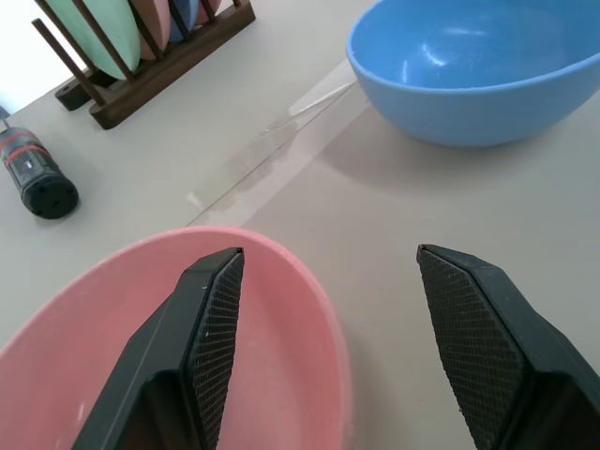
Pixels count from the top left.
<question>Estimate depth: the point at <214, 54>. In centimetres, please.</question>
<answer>40.9 cm</answer>
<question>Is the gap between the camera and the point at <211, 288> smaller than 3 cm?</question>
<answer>Nope</answer>
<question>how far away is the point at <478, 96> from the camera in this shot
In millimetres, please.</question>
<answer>154 mm</answer>
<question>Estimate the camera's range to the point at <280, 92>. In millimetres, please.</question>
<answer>312 mm</answer>
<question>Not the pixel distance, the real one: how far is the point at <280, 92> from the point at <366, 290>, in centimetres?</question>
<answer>20.8 cm</answer>
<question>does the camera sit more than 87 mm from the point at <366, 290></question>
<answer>Yep</answer>
